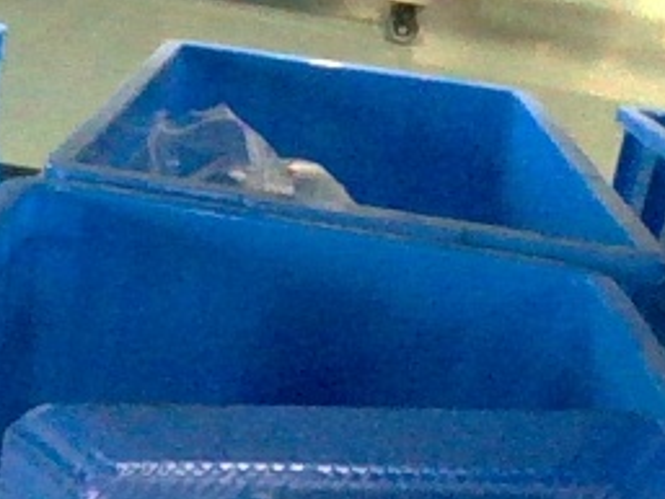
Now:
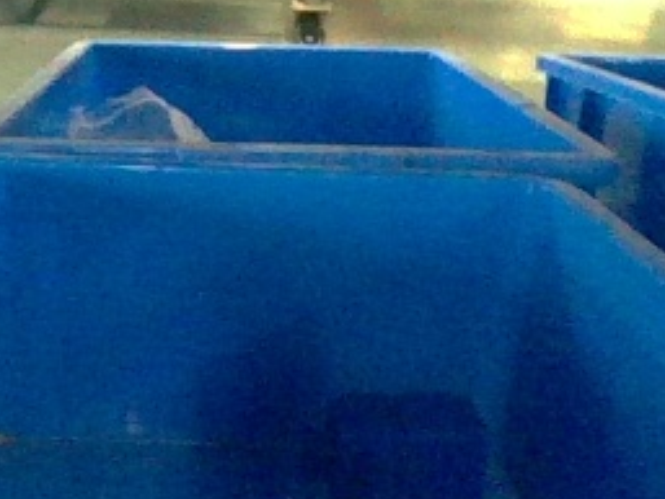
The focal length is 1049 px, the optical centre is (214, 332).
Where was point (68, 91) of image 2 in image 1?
[153, 98]
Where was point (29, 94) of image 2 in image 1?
[115, 106]
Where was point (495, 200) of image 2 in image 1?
[540, 288]
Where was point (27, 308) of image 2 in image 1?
[88, 329]
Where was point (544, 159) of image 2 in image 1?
[594, 250]
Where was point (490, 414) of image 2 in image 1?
hidden
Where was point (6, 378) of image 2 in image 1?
[61, 389]
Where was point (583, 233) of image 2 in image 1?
[615, 341]
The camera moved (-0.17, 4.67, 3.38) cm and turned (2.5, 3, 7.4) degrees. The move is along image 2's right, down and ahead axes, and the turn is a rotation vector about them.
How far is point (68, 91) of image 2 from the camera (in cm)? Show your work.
Same point in image 1: (153, 98)
Lens distortion: small
With the camera's turn undone = (153, 98) rotated by (-2.5, -3, -7.4) degrees = (72, 158)
Disparity in y = 158 - 91 = 67 px
Pixels from centre = 158 - 332 = -174 px
Depth = (focal length * move down - pixels from centre * move ahead) / disparity = (1049 * 4.67 - (-174) * 3.38) / 67 = (4898.83 - (-588.12)) / 67 = 5486.95 / 67 = 81.9 cm
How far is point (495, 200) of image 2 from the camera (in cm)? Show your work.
Same point in image 1: (540, 288)
Lens distortion: small
With the camera's turn undone = (540, 288) rotated by (-2.5, -3, -7.4) degrees = (475, 297)
Disparity in y = 297 - 200 = 97 px
Pixels from centre = 297 - 332 = -35 px
Depth = (focal length * move down - pixels from centre * move ahead) / disparity = (1049 * 4.67 - (-35) * 3.38) / 97 = (4898.83 - (-118.3)) / 97 = 5017.13 / 97 = 51.7 cm
